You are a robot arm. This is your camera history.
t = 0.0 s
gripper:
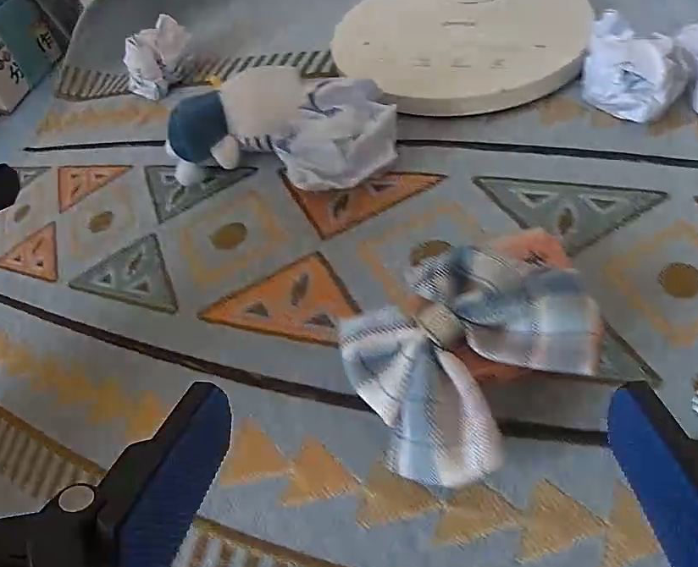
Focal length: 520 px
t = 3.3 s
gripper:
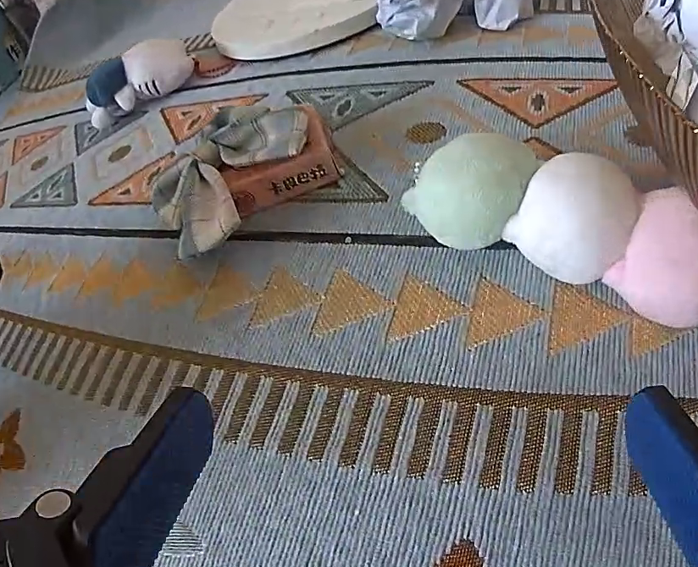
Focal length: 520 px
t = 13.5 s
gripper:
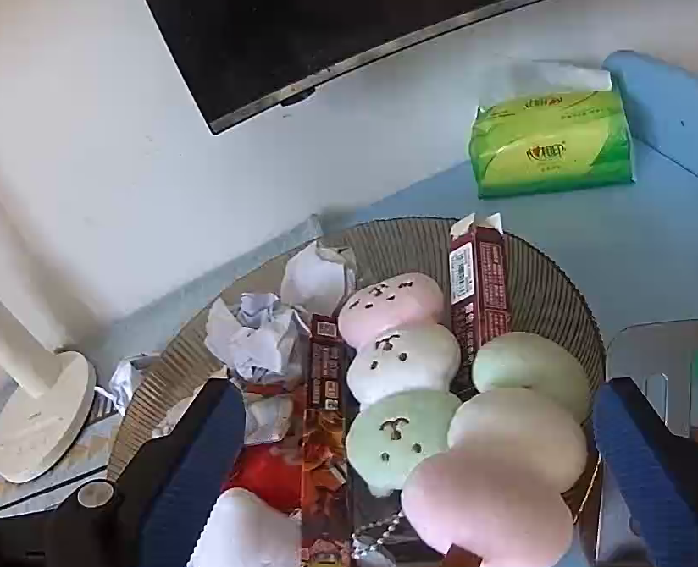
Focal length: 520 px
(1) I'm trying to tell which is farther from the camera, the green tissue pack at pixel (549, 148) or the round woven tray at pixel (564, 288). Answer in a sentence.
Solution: That would be the green tissue pack.
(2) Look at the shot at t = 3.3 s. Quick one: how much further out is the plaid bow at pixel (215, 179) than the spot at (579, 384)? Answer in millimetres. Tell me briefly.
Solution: Roughly 62 mm farther from the camera.
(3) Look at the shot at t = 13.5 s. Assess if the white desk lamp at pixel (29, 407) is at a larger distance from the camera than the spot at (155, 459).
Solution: yes
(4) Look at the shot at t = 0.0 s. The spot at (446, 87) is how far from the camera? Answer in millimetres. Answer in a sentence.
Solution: The camera is 240 mm from the spot at (446, 87).
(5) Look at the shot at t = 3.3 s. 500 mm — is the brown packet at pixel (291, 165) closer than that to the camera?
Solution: yes
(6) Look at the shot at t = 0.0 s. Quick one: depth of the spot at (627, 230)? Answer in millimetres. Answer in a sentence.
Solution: Its depth is about 187 mm.
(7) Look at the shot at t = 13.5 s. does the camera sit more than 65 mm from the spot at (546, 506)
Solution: yes
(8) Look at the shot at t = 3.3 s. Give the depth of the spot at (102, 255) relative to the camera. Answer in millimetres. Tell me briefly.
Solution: Estimated at 249 mm.
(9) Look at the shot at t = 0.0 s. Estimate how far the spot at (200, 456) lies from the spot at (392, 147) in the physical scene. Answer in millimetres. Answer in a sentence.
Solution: They're about 170 mm apart.
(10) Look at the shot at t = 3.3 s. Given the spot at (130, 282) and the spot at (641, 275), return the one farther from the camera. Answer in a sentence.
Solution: The spot at (130, 282) is the more distant one.
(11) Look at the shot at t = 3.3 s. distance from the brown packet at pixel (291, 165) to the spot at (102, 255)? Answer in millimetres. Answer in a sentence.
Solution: I get 115 mm.
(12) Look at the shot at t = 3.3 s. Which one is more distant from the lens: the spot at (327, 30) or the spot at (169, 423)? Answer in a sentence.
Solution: The more distant is the spot at (327, 30).
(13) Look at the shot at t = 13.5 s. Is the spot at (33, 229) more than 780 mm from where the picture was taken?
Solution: no
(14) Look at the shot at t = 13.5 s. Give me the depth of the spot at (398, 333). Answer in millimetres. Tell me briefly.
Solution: Close to 239 mm.
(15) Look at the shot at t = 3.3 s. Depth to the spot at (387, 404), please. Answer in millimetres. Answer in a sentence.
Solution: The camera is 159 mm from the spot at (387, 404).
